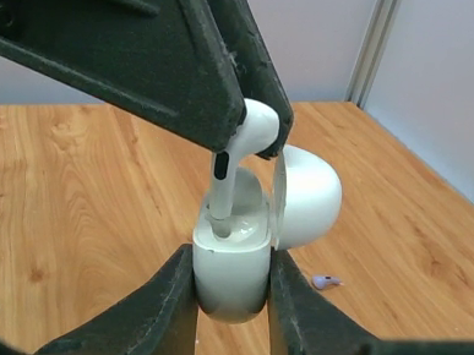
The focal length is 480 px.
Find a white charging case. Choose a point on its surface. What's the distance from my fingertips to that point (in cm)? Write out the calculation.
Where the fingertips would meet: at (234, 258), depth ~ 14.9 cm
White charging case: at (303, 209), depth ~ 11.8 cm
Forward = object depth - fingertip depth = 11.8 - 14.9 = -3.1 cm
Right of the fingertips ~ 1.8 cm
Down from the fingertips ~ -1.6 cm
Total distance = sqrt(forward**2 + right**2 + down**2) = sqrt((-3.1)**2 + 1.8**2 + (-1.6)**2) = 3.9 cm
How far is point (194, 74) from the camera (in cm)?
10.7
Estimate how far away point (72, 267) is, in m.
0.457
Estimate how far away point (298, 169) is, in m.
0.122
